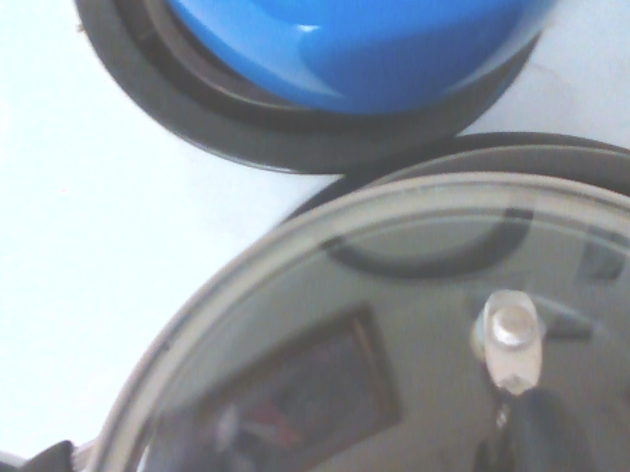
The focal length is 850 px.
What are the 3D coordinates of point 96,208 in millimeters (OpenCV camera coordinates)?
(-90, -11, 352)

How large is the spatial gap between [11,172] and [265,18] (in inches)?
5.53

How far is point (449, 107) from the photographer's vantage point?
0.364 m

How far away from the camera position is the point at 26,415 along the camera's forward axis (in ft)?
1.093

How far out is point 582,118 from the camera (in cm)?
36.8

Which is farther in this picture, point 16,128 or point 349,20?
point 16,128

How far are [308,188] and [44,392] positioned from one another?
133 mm

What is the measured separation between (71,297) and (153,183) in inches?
2.24

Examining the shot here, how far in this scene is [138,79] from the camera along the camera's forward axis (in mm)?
359

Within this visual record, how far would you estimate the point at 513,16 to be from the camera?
289 millimetres

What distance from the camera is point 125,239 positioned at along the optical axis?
350 millimetres

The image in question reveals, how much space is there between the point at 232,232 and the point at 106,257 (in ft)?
0.170

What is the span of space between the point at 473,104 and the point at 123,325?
0.173m

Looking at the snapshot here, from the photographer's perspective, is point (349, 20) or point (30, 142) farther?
point (30, 142)

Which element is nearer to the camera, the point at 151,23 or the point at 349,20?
the point at 349,20

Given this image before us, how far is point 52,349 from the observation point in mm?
339

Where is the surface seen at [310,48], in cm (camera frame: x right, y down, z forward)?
(-0.2, -6.2, 28.2)

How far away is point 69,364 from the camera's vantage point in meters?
0.338

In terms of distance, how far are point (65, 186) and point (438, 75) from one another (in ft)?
0.521

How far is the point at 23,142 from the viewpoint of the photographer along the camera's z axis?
357mm

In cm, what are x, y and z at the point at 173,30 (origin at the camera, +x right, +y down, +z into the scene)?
(-5.9, -8.7, 36.4)
